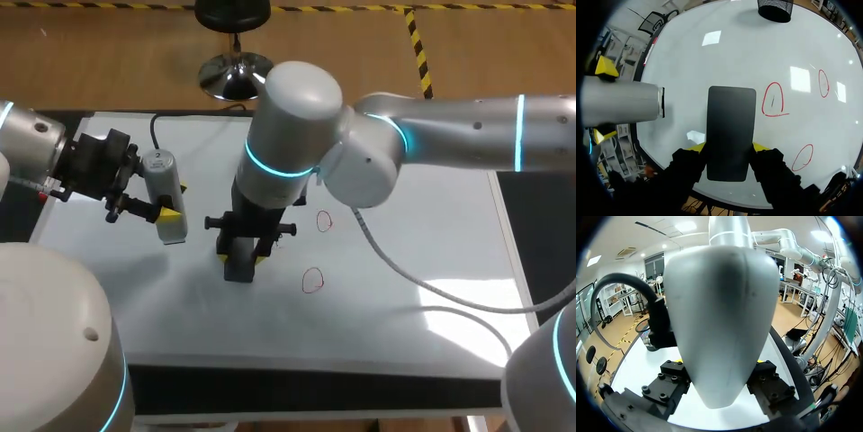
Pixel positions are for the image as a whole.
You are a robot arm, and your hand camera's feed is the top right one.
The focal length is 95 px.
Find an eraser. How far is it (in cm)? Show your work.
Pixel: (730, 126)
Endpoints: (706, 132), (752, 135)
Size in the image = √((752 - 706)² + (135 - 132)²) = 46 px
True size ≈ 4.4 cm
Depth = focal length × true size / size in the image = 95 × 4.4 / 46 = 9.1 cm
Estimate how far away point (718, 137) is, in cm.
8.7
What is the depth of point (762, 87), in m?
0.129
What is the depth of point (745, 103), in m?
0.085
